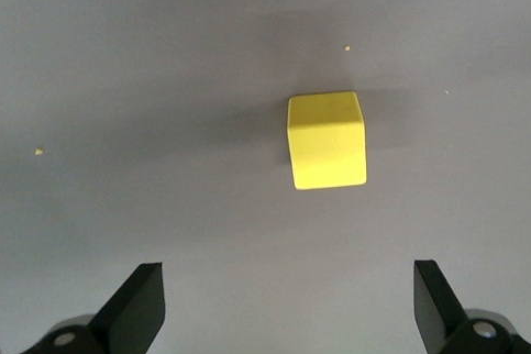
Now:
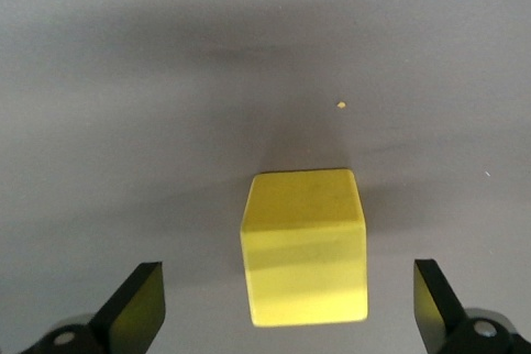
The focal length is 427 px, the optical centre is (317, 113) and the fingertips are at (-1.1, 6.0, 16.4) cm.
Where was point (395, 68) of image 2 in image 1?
[384, 14]
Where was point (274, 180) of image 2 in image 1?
[303, 100]
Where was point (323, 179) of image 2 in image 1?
[336, 98]
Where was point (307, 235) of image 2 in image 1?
[329, 131]
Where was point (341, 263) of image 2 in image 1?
[349, 148]
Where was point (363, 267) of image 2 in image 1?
[363, 151]
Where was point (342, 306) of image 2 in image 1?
[350, 174]
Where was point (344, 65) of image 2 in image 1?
[349, 20]
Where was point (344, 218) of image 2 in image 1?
[351, 120]
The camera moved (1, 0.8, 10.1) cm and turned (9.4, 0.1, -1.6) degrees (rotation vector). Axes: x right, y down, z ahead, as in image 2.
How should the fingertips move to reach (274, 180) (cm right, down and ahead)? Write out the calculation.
Match in image 1: (303, 100)
Lens distortion: small
With the camera's turn undone = (303, 100) rotated by (-9.4, -0.1, 1.6) degrees = (302, 170)
Disparity in x = 302 - 274 = 28 px
Pixels from centre = 302 - 317 = -15 px
Depth = (focal length * move right - pixels from centre * move ahead) / disparity = (427 * 1 - (-15) * 10.1) / 28 = (427 - (-151.5)) / 28 = 578.5 / 28 = 20.7 cm
Right of the camera = (x - centre x) * depth / focal length = (274 - 317) * 20.7 / 427 = -2.1 cm
Down from the camera = (y - centre y) * depth / focal length = (180 - 113) * 20.7 / 427 = 3.2 cm
From the fingertips = (right, down, depth) - fingertips = (-2.1, 3.2, 20.7) - (-1.1, 6.0, 16.4) = (-1.0, -2.8, 4.3) cm
Would closing now pinch that exact spot? no
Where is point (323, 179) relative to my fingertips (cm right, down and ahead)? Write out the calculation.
Match in image 1: (336, 98)
Lens distortion: small
With the camera's turn undone = (336, 98) rotated by (-9.4, -0.1, 1.6) degrees = (335, 169)
Disparity in x = 335 - 323 = 12 px
Pixels from centre = 335 - 317 = 18 px
Depth = (focal length * move right - pixels from centre * move ahead) / disparity = (427 * 1 - 18 * 10.1) / 12 = (427 - 181.8) / 12 = 245.2 / 12 = 20.4 cm
Right of the camera = (x - centre x) * depth / focal length = (323 - 317) * 20.4 / 427 = 0.3 cm
Down from the camera = (y - centre y) * depth / focal length = (179 - 113) * 20.4 / 427 = 3.2 cm
From the fingertips = (right, down, depth) - fingertips = (0.3, 3.2, 20.4) - (-1.1, 6.0, 16.4) = (1.4, -2.8, 4.0) cm
Would closing now pinch that exact spot? no
